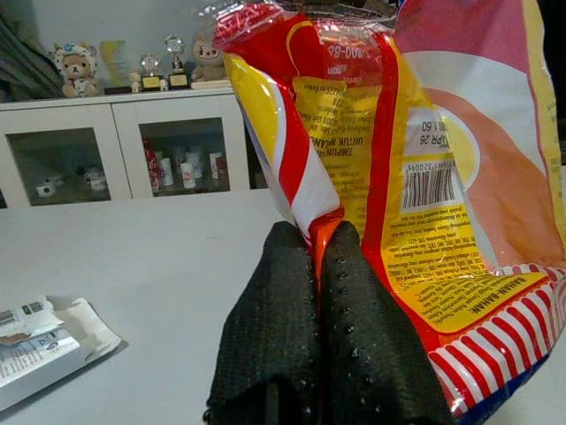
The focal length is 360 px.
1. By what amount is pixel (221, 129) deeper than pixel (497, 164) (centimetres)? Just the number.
87.1
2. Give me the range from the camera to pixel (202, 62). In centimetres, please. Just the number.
118.2
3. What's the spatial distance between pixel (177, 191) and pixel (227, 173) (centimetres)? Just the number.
16.6
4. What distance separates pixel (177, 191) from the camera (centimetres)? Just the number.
109.4
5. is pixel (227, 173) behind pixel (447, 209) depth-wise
Yes
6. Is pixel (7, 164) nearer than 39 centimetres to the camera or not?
No
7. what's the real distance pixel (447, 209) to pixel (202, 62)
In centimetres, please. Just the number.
119.1
